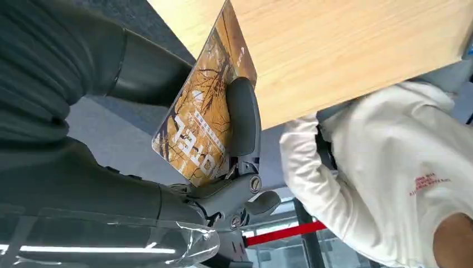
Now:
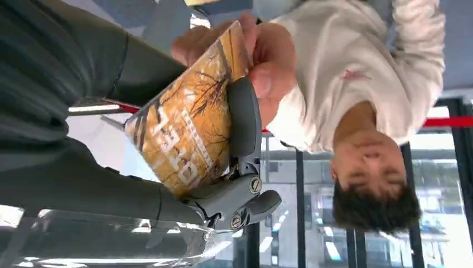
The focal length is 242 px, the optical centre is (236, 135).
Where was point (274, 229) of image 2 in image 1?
out of view
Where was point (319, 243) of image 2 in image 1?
out of view
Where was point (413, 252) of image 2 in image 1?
out of view
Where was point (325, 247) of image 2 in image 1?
out of view
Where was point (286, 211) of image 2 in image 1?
out of view
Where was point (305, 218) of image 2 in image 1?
out of view
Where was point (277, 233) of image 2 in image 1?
out of view
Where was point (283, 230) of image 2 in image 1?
out of view
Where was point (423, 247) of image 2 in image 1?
out of view
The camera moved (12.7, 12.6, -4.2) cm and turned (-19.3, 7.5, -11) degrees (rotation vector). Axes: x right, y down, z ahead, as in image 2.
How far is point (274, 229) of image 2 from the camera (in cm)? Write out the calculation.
Match in image 1: out of view, so can't triangulate
Estimated depth: about 342.3 cm
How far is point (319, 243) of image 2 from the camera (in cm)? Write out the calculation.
Match in image 1: out of view, so can't triangulate
Estimated depth: about 318.5 cm
